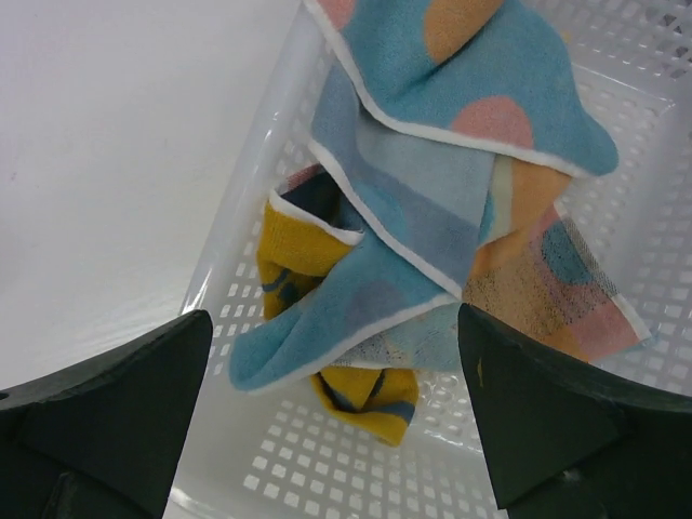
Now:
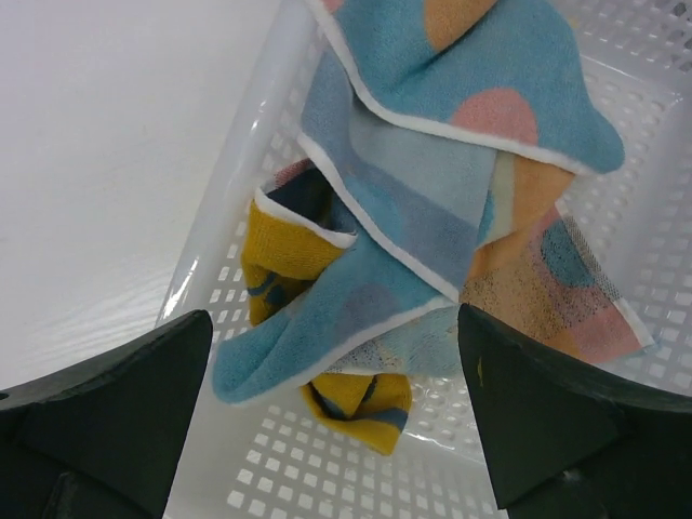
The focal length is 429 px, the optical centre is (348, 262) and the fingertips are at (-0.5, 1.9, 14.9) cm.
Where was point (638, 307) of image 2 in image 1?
[636, 303]
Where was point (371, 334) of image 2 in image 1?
[378, 328]
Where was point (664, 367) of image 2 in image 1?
[662, 359]
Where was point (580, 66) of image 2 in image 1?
[571, 75]
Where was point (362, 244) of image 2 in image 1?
[369, 243]
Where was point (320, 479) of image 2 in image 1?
[331, 468]
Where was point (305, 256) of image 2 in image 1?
[316, 253]
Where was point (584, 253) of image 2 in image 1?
[582, 252]
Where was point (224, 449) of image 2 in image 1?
[240, 436]
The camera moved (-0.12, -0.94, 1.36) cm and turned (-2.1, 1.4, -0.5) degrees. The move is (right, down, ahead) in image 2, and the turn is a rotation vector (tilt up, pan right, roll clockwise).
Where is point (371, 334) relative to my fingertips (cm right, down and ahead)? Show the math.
Same point in image 1: (378, 328)
Lens distortion: small
Without the rotation = (378, 328) rotated by (2.1, -1.4, 0.5) degrees = (367, 312)
Shift in y = 312 − 334 = -22 px
Pixels from centre = 312 − 262 = 50 px
Depth = (focal length × move down − pixels from centre × move ahead) / shift = (429 × (-0.94) − 50 × 1.36) / (-22) = (-403.26 − 68) / (-22) = -471.26 / (-22) = 21.4 cm
Right of the camera = (x − centre x) × depth / focal length = (371 − 348) × 21.4 / 429 = 1.1 cm
Down from the camera = (y − centre y) × depth / focal length = (334 − 262) × 21.4 / 429 = 3.6 cm
From the fingertips = (right, down, depth) − fingertips = (1.1, 3.6, 21.4) − (-0.5, 1.9, 14.9) = (1.6, 1.7, 6.5) cm
Would the fingertips close on that exact spot? no
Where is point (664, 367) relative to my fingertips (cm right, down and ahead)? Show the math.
Same point in image 1: (662, 359)
Lens distortion: small
Without the rotation = (662, 359) rotated by (2.1, -1.4, 0.5) degrees = (643, 344)
Shift in y = 344 − 367 = -23 px
Pixels from centre = 344 − 262 = 82 px
Depth = (focal length × move down − pixels from centre × move ahead) / shift = (429 × (-0.94) − 82 × 1.36) / (-23) = (-403.26 − 111.52) / (-23) = -514.78 / (-23) = 22.4 cm
Right of the camera ≈ 16.8 cm
Down from the camera ≈ 5.5 cm
From the fingertips = (right, down, depth) − fingertips = (16.8, 5.5, 22.4) − (-0.5, 1.9, 14.9) = (17.3, 3.6, 7.5) cm
Would the fingertips close on that exact spot? no
